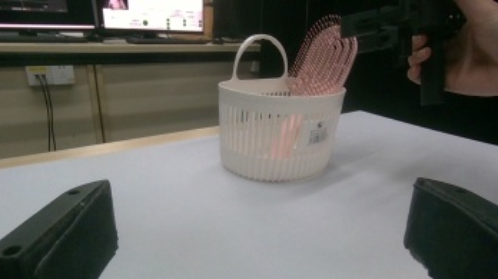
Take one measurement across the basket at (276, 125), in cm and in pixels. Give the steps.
Real span ≈ 13.8 cm
Opposite edges: (219, 97), (336, 125)
Span in pixels = sqrt((336 - 219)^2 + (125 - 97)^2) = 120 px
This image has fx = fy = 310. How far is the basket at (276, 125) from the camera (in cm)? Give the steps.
Depth = focal length * real span / span in pixels = 310 * 13.8 / 120 = 35.6 cm
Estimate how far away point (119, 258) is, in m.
0.238
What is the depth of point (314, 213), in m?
0.305
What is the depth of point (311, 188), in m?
0.354
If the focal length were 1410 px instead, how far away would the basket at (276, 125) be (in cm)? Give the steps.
Depth = focal length * real span / span in pixels = 1410 * 13.8 / 120 = 162.2 cm
